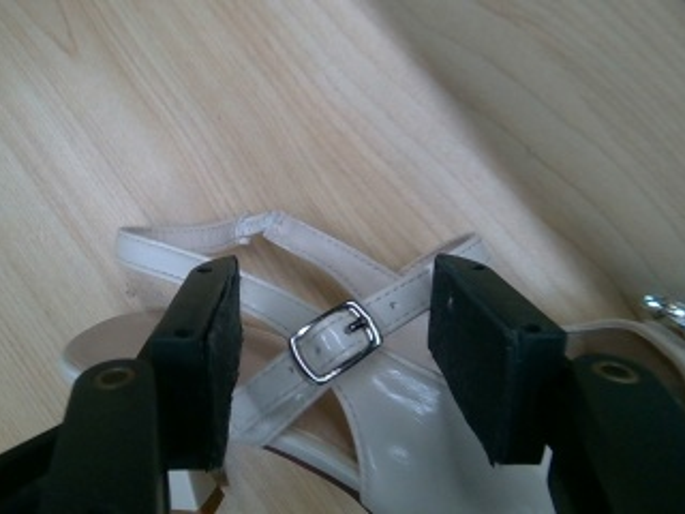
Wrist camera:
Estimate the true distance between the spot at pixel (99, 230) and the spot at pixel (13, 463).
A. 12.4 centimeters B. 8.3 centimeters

A.

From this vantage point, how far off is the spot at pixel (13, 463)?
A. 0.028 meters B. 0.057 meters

B.

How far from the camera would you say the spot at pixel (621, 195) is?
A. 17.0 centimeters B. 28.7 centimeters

A.

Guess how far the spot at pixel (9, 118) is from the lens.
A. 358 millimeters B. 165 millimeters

B.

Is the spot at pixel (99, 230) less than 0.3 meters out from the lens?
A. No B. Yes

B.

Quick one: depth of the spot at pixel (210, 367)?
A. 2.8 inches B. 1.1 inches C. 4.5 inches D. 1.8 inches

A.

